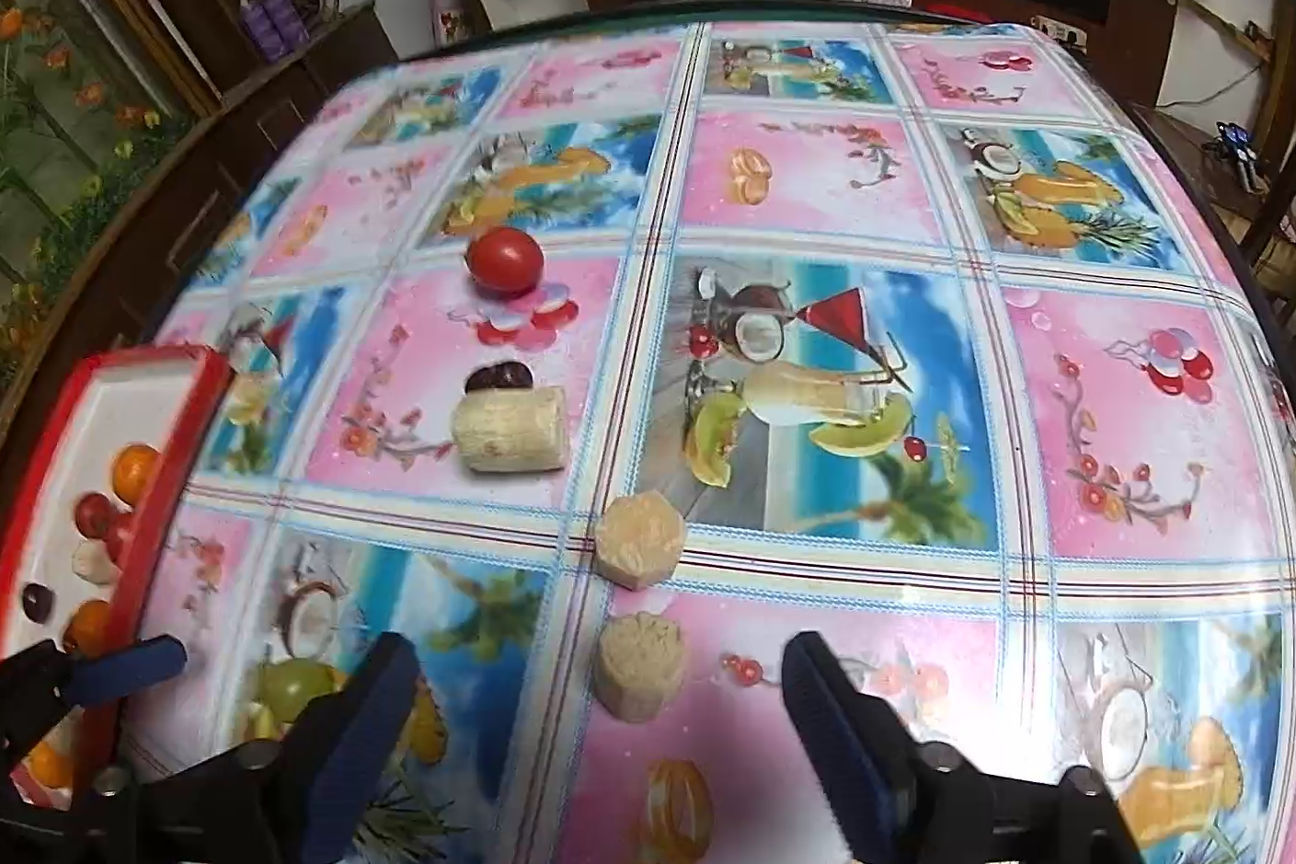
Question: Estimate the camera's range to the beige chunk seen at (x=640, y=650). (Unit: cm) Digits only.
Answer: 14.5

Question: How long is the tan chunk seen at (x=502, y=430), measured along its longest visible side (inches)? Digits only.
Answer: 1.5

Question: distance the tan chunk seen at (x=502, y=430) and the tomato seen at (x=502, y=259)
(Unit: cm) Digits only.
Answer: 9.0

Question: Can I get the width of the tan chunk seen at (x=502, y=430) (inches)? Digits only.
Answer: 1.1

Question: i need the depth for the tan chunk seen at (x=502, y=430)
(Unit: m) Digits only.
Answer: 0.183

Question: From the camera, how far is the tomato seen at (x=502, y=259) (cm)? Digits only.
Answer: 22.4

